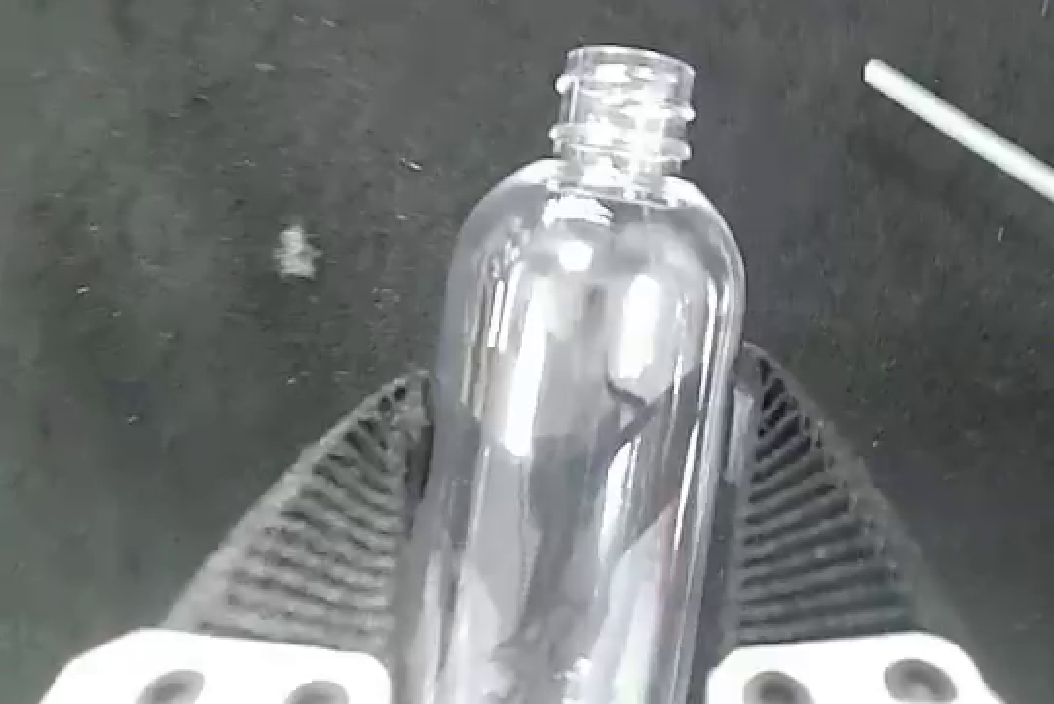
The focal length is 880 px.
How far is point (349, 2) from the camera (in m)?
0.201
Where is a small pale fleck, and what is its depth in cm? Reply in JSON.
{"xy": [297, 258], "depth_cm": 20.8}
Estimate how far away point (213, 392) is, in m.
0.215
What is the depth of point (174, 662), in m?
0.085
